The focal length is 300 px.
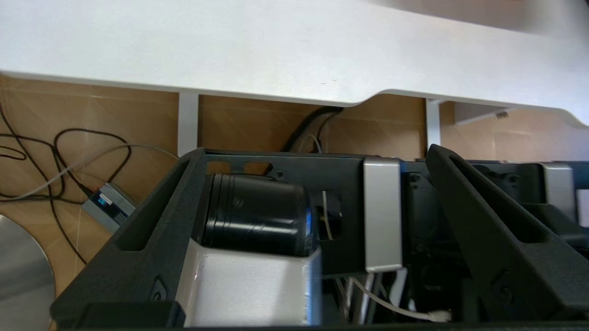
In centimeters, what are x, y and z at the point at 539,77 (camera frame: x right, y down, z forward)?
(37.8, -14.5, 46.3)

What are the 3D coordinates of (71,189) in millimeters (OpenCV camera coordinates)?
(-554, 49, 716)

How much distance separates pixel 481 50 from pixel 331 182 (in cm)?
30.8

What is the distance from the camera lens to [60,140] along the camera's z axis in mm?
718

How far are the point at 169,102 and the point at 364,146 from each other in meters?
0.600

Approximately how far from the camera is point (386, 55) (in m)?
0.394

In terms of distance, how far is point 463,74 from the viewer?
1.392ft

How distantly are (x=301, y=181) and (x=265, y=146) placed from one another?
20.97 inches

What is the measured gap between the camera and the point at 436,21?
1.379 feet

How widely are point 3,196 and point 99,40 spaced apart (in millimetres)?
637

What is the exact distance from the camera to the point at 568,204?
0.437 metres

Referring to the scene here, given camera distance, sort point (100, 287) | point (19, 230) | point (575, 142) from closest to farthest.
point (100, 287), point (19, 230), point (575, 142)

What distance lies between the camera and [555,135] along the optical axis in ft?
3.903

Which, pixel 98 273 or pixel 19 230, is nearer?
pixel 98 273

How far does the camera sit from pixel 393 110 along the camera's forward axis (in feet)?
3.298

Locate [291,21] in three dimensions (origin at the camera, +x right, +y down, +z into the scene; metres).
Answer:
(-0.010, -0.181, 0.361)

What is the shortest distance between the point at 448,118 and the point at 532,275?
1.120 meters

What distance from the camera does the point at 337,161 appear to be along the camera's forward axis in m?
0.373

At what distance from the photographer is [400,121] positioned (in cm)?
101.2

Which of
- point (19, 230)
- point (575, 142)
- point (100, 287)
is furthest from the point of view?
point (575, 142)

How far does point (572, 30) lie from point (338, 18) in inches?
16.73

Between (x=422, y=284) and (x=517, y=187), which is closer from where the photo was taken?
(x=422, y=284)

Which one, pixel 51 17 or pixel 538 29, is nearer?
pixel 51 17
